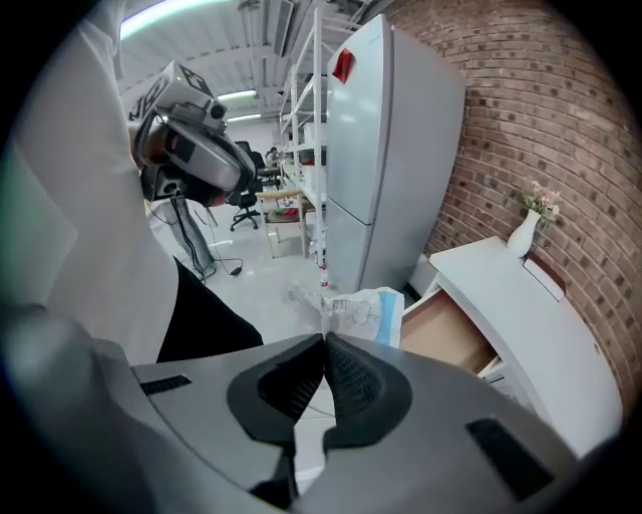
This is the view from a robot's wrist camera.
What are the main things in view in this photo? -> A gripper, a robot arm, a person in white, a fridge, white shelving, chairs, a plastic bag, and a white table with an open drawer and a vase of flowers.
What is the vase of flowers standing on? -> The white table.
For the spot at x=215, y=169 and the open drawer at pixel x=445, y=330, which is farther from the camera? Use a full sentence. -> When the spot at x=215, y=169 and the open drawer at pixel x=445, y=330 are compared by camera distance, the farther is the open drawer at pixel x=445, y=330.
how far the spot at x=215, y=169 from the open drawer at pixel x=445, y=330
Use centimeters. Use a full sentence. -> Going straight from the spot at x=215, y=169 to the open drawer at pixel x=445, y=330 covers 73.3 centimetres.
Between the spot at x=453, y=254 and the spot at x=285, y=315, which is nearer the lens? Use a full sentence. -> Of the spot at x=285, y=315 and the spot at x=453, y=254, the camera is closer to the spot at x=453, y=254.
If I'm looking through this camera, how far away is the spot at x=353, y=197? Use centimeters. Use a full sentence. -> Along the camera's viewing axis, the spot at x=353, y=197 is 73.7 centimetres out.
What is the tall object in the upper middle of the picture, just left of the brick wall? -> It is a tall, pale grey fridge.
